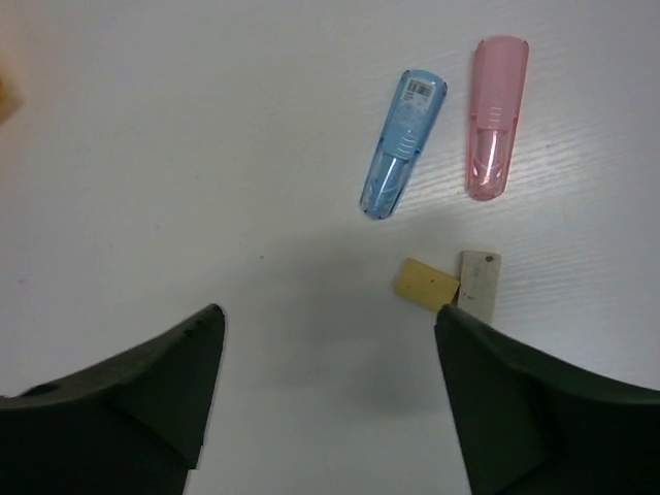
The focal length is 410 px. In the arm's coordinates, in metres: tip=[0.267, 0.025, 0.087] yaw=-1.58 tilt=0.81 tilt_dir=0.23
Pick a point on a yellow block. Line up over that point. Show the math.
Yellow block: at (429, 288)
Going straight down, the gripper lands at: (370, 278)
Gap right in the picture ≈ 0.034 m
Gap up in the picture ≈ -0.003 m
Picture right, in the arm's axes = (cos(yaw), sin(yaw)) = (cos(-1.58), sin(-1.58)) = (-0.009, -1.000)
Picture up, in the arm's axes = (-sin(yaw), cos(yaw)) = (1.000, -0.009)
Move = gap right · picture right + gap up · picture up = 0.034 · (-0.009, -1.000) + (-0.003) · (1.000, -0.009) = (-0.003, -0.034) m
Goal = tip + move = (0.267, 0.025) + (-0.003, -0.034) = (0.264, -0.009) m
Distance to move = √((-0.003)² + (-0.034)²) = 0.034 m
Lined up already (within 0.02 m)? 0.034 ≥ 0.02, so no
